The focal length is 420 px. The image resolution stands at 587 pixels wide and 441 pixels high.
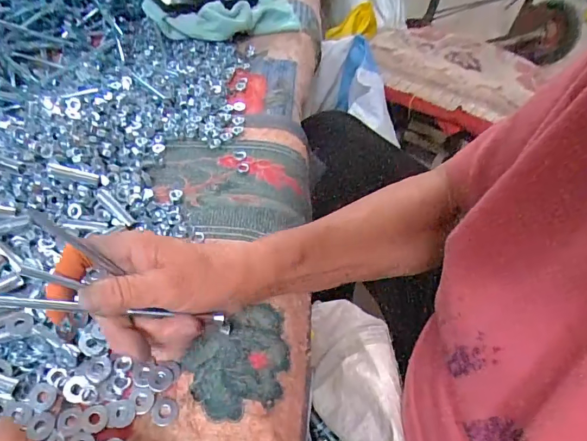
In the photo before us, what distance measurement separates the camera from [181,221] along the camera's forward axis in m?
0.382

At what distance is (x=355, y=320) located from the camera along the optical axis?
46.6cm

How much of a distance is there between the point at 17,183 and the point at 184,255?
7.64 inches

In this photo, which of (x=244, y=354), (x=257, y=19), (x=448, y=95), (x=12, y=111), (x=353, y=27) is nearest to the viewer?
(x=244, y=354)

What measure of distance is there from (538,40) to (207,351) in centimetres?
176.7

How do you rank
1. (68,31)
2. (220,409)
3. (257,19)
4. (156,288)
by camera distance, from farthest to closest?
(257,19)
(68,31)
(220,409)
(156,288)

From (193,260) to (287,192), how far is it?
0.182 meters

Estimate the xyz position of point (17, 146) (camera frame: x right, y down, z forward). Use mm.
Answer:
(-253, -69, 365)

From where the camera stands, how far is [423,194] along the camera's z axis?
1.168ft

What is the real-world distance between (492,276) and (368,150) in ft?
0.950

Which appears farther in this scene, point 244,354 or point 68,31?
point 68,31

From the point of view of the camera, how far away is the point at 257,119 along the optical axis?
0.490m

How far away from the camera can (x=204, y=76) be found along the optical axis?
527 mm

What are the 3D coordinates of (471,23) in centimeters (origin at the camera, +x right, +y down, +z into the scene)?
(55.9, -62.7, 149.8)

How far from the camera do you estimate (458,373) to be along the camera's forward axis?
30.3cm

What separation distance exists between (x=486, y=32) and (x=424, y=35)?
604 millimetres

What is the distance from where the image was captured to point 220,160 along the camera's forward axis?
44.3cm

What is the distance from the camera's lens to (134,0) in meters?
0.570

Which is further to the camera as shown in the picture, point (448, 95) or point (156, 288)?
point (448, 95)

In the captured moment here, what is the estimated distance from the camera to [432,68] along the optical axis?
1.002m

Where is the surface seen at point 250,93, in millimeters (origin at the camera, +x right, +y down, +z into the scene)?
(-55, -154, 527)

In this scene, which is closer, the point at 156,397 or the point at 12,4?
the point at 156,397

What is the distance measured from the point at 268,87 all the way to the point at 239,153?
13.3 centimetres
